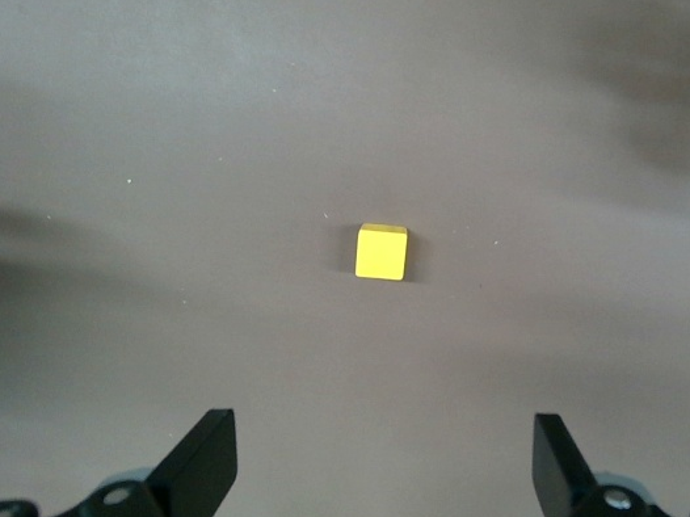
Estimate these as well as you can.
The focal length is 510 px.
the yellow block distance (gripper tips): 364 mm.
